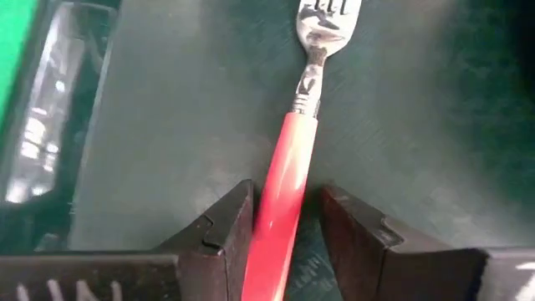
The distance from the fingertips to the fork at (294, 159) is 0.018 m.
